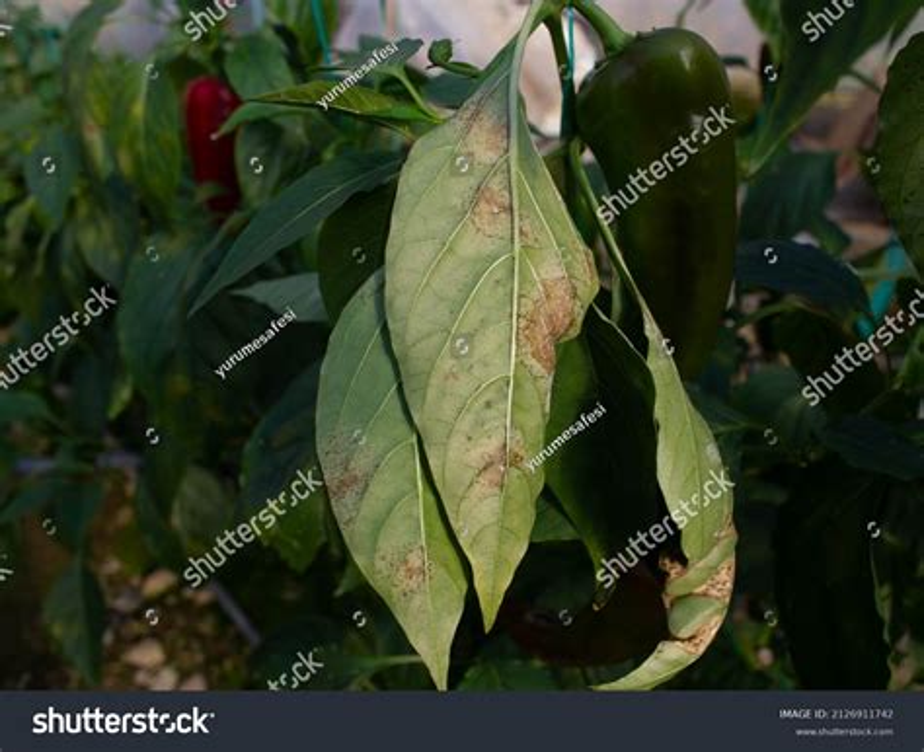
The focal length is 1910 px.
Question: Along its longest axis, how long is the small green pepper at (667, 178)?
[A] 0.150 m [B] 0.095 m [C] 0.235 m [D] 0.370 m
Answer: [B] 0.095 m

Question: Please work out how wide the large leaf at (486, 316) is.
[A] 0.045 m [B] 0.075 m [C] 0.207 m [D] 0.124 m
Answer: [A] 0.045 m

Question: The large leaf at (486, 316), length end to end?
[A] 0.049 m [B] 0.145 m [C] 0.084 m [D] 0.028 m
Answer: [B] 0.145 m

